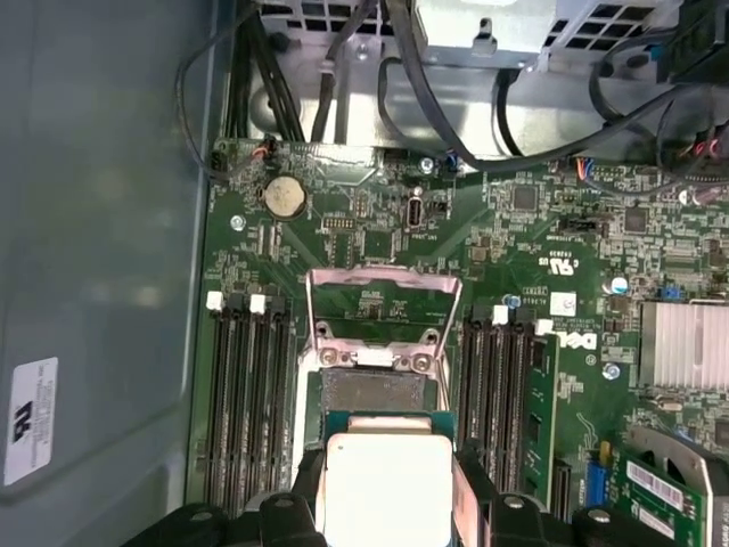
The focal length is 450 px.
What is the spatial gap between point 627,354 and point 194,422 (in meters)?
0.223

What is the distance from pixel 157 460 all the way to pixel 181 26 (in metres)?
0.191

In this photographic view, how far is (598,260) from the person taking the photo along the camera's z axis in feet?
0.759

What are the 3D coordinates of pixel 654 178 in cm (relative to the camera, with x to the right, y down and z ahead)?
(15.2, -5.3, 23.3)

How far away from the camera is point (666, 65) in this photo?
18.5 centimetres

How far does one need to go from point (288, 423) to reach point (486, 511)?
13.4 cm

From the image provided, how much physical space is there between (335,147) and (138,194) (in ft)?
0.339

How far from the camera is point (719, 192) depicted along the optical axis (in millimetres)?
230

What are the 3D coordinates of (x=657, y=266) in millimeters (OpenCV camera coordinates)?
(152, -7, 231)

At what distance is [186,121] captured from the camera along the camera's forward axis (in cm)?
19.5

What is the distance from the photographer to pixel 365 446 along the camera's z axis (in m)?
0.151

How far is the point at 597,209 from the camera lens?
0.762 ft

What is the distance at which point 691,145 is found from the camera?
0.754ft

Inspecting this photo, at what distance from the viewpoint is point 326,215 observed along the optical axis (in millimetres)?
232

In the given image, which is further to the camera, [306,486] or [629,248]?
[629,248]

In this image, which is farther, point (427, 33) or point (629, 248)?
point (629, 248)

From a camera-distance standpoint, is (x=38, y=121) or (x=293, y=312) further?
(x=293, y=312)
